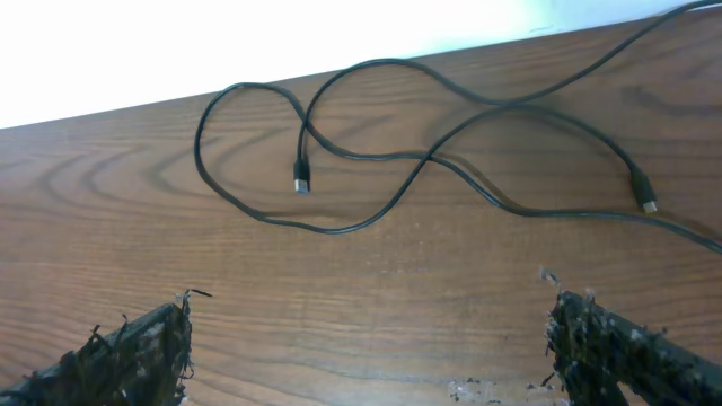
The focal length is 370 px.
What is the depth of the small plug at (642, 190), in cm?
28.0
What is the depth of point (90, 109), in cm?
50.7
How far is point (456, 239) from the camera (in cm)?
31.1
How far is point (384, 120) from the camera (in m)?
0.37
